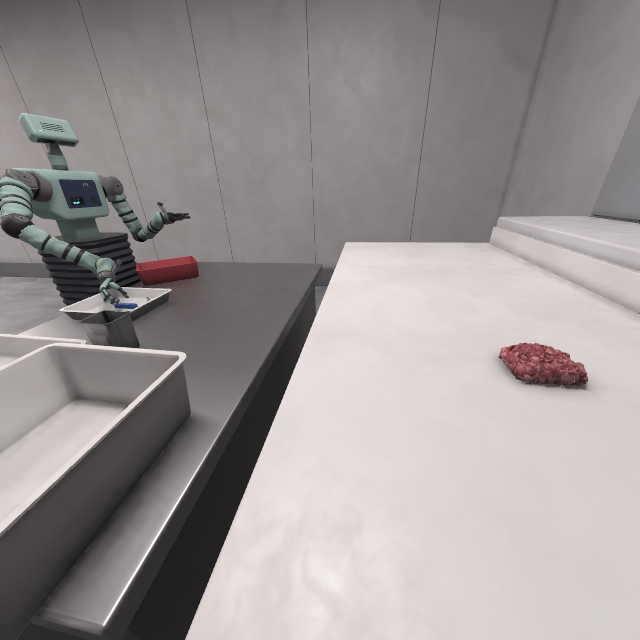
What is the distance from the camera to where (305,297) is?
49.88 inches

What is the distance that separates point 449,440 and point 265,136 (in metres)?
3.39

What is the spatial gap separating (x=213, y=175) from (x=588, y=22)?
339.3cm

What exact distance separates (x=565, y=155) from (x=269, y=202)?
272.3 cm

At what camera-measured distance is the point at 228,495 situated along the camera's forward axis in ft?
2.26

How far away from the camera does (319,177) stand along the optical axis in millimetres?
2931

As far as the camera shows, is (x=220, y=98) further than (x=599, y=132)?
Yes

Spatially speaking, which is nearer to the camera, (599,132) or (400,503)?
(400,503)

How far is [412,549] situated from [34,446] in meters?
0.71

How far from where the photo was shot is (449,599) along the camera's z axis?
0.22m

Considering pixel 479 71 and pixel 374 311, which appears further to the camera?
pixel 479 71

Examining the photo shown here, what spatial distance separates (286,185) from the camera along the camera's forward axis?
302.4 centimetres

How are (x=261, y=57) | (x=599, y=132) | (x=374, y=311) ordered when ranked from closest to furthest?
(x=374, y=311), (x=599, y=132), (x=261, y=57)

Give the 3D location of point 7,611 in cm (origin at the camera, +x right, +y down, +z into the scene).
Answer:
(-33.9, 31.7, 28.2)

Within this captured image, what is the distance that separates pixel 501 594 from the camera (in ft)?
0.72

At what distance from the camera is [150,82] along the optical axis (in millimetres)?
2785

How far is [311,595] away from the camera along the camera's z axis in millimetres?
223

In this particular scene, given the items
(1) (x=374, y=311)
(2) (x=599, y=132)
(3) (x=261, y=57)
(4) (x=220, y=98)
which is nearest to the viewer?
(1) (x=374, y=311)

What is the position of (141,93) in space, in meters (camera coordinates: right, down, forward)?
(-1.957, -2.483, 2.845)

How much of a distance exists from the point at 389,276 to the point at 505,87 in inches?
108.77

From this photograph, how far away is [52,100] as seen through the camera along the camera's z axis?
3022 mm

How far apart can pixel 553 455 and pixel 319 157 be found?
3197mm

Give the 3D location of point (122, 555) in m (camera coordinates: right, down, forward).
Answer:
(-0.276, 0.329, 0.363)
